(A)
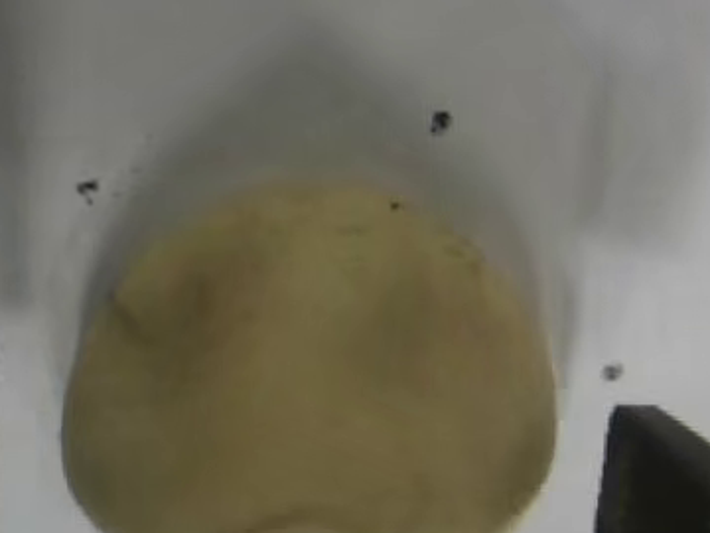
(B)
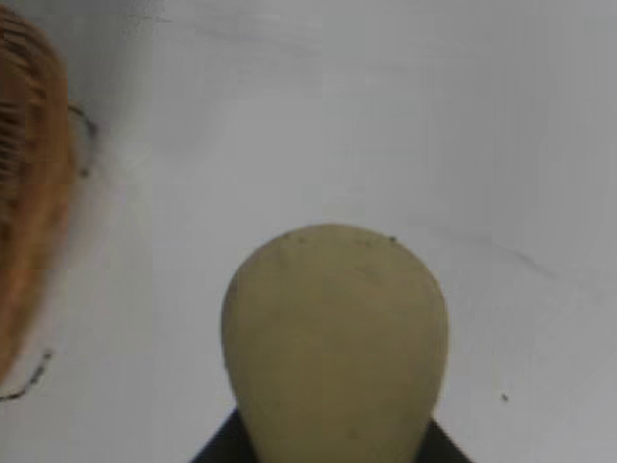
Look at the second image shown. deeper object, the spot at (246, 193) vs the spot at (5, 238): The spot at (246, 193).
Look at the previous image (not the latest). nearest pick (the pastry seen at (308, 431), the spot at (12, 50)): The pastry seen at (308, 431).
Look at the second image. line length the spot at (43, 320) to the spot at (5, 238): 9 cm.
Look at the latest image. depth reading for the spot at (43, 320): 32 cm.
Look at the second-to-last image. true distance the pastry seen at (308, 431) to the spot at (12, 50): 6 cm.
